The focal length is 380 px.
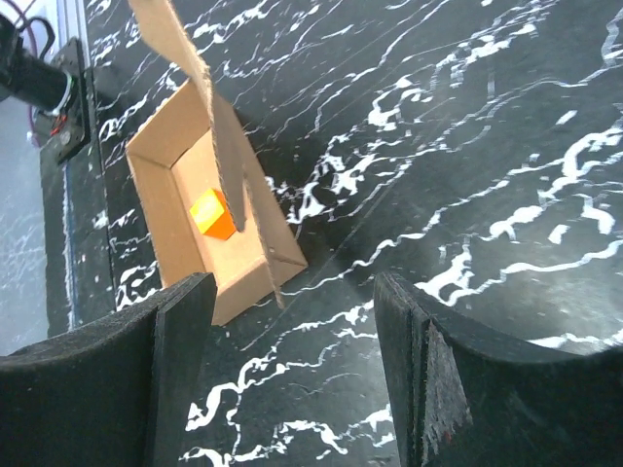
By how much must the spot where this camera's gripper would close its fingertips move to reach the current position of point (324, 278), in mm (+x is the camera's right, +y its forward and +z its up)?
(17, 129, -13)

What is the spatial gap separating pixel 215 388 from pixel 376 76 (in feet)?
0.91

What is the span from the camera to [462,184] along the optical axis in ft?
0.79

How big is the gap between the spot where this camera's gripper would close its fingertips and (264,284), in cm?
13.9

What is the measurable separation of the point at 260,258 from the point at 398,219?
97mm

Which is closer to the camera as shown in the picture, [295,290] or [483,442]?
[483,442]

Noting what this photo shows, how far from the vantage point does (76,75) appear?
1.730 feet

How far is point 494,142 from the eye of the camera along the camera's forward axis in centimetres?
23.8

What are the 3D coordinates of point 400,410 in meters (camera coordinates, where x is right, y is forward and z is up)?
(0.026, 0.111, -0.051)

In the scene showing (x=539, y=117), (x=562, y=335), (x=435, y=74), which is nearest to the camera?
(x=562, y=335)

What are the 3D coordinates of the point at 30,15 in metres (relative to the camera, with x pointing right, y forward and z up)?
(-0.500, 0.674, 0.394)

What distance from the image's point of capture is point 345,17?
317 mm

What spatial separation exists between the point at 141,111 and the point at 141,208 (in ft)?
0.40

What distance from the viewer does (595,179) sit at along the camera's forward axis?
0.679 ft

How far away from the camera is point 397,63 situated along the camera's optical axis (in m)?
0.28

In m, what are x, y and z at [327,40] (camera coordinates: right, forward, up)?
(0.013, 0.321, 0.166)

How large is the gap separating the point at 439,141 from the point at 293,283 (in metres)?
0.14

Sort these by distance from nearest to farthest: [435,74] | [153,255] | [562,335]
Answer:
[562,335]
[435,74]
[153,255]

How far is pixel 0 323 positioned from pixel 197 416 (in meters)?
0.38

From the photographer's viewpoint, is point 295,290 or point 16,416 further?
point 295,290

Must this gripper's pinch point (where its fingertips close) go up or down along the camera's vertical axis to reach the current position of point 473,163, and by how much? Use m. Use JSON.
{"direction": "up", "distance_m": 0.063}

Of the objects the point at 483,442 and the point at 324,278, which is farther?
the point at 324,278

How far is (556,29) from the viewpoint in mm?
232

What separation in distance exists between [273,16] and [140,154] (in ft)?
0.59

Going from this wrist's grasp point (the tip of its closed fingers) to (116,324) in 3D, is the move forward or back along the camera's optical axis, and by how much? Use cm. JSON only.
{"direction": "back", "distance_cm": 6.0}

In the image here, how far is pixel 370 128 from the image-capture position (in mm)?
284

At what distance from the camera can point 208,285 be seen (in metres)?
0.14
